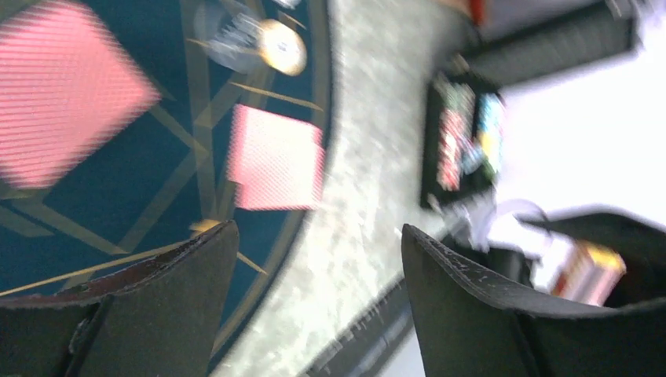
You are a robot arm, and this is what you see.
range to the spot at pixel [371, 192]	43.9 cm.
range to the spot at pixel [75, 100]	19.2 cm.
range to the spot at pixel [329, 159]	36.8 cm.
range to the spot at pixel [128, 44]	20.8 cm.
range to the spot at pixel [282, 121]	30.7 cm.
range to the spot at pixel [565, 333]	4.6 cm.
